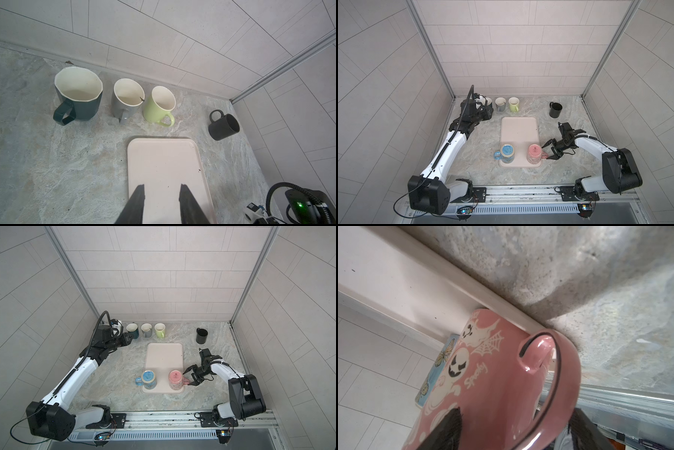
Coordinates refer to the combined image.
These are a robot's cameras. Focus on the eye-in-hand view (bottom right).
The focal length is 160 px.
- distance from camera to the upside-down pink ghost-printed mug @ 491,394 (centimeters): 10.4
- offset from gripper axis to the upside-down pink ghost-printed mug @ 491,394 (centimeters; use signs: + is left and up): [1.3, 0.4]
